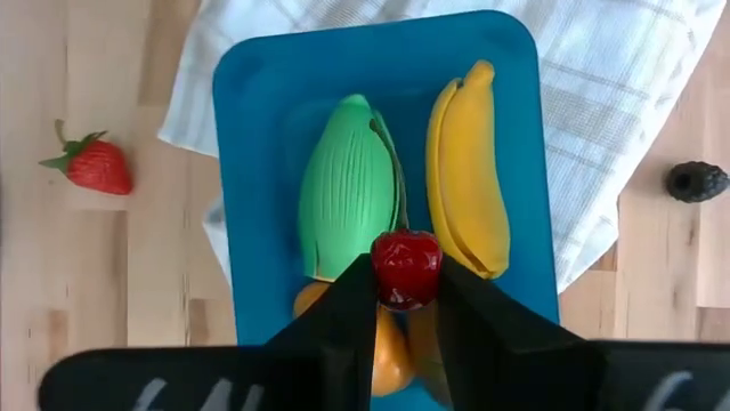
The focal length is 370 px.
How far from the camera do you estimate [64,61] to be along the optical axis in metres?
0.244

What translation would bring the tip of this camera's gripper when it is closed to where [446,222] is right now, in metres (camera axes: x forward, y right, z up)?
(0.067, 0.025, 0.011)

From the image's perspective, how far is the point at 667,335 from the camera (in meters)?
0.214

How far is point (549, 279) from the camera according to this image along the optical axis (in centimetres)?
15.1

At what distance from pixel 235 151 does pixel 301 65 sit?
4.8 centimetres

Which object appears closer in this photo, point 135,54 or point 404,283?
point 404,283

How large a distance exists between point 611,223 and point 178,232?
0.258 m

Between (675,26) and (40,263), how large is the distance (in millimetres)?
401

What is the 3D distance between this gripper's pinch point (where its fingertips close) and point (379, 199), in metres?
0.064

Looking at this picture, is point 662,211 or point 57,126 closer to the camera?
point 662,211

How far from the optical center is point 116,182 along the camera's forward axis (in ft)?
0.739

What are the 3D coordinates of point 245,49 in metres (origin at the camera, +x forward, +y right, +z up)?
(0.145, -0.050, 0.062)

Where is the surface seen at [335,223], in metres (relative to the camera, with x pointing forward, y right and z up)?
(0.164, -0.016, -0.007)

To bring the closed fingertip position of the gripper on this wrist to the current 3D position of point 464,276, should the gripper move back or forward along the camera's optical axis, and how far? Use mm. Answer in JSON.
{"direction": "back", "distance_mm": 22}

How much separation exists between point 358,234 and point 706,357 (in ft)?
0.442

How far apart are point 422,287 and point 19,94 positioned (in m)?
0.309

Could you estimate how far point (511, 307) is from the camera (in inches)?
2.81

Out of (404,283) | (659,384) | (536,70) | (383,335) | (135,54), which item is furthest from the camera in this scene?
(135,54)

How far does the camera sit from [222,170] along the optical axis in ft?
0.477

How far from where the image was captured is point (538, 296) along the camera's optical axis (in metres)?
0.156

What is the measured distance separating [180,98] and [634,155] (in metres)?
0.262

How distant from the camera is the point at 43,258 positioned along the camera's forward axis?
0.247 metres

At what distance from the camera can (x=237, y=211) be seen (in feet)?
0.481

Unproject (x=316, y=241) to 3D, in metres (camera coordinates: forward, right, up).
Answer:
(0.167, -0.025, -0.016)

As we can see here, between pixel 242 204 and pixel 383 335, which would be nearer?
pixel 242 204

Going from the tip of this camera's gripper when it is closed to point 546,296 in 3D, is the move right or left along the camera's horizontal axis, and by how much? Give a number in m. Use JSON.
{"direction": "right", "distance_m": 0.062}

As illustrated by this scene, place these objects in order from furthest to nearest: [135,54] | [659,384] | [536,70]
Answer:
[135,54] → [536,70] → [659,384]
